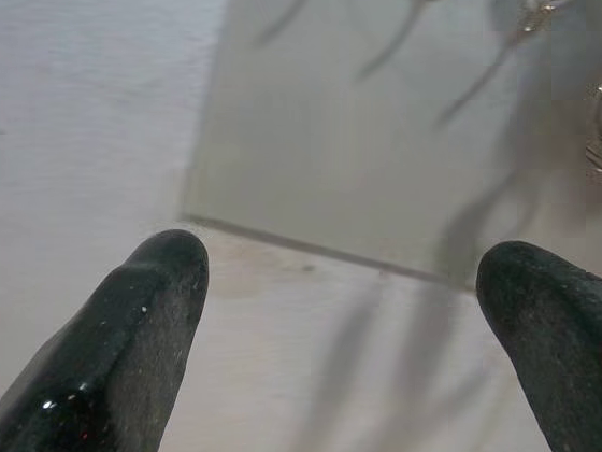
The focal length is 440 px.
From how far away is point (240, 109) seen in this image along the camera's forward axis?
270 millimetres

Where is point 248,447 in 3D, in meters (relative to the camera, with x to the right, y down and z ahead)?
(-0.042, 0.179, 0.358)

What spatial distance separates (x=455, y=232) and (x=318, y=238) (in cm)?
9.2

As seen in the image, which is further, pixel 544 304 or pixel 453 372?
pixel 453 372

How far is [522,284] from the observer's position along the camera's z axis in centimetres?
8.5

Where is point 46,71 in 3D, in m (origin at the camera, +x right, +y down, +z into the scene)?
(-0.155, -0.094, 0.269)

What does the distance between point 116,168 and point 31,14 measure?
0.10m

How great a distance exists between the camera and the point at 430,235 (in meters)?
0.29

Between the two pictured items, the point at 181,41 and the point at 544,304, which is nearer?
the point at 544,304

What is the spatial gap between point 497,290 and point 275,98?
0.20 metres

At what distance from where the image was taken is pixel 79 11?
10.14 inches

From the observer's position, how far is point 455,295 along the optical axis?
308mm

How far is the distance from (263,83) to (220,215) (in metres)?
0.09

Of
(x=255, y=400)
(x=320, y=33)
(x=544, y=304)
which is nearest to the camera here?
(x=544, y=304)

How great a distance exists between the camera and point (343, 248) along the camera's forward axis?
29.8 centimetres

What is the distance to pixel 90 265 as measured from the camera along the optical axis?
31.1cm

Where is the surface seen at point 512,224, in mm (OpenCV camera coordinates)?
(142, -1, 288)

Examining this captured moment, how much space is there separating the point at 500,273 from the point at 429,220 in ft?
0.66

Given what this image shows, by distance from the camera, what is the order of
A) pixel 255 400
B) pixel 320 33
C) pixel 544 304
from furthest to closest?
pixel 255 400 → pixel 320 33 → pixel 544 304

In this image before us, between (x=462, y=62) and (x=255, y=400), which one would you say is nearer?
(x=462, y=62)

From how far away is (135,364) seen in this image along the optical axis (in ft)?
0.21

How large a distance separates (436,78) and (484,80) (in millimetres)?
29

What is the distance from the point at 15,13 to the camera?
25.9 cm
